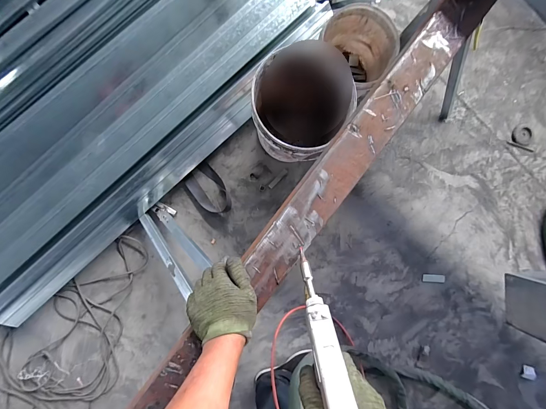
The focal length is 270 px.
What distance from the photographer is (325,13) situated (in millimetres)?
1016

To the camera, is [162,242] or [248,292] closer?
[248,292]

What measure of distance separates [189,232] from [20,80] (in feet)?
2.532

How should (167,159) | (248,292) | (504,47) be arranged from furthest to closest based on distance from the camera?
(504,47) > (167,159) > (248,292)

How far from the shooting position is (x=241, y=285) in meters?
0.460

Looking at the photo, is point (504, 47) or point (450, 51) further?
point (504, 47)

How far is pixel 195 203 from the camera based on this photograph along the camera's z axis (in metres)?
1.114

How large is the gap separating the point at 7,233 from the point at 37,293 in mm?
246

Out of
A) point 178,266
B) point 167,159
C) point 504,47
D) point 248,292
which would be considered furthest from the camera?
point 504,47

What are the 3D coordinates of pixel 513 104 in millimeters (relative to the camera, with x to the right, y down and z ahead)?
(1021, -426, 1153)

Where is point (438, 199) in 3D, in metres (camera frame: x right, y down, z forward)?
(0.708, -0.023, 1.162)

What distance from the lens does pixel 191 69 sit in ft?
3.272

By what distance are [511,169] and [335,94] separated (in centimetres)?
86.6

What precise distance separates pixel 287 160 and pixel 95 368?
3.758 ft

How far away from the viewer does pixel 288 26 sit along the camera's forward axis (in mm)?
1020

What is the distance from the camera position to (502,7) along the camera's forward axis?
3.694 feet

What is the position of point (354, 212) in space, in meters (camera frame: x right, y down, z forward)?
(0.345, 0.034, 1.150)

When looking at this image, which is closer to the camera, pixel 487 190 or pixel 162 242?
pixel 162 242

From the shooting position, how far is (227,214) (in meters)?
1.125

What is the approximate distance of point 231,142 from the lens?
1115 mm

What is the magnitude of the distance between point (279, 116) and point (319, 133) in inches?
6.74

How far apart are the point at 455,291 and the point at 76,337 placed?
1.597 metres

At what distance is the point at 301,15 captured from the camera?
1.029 m
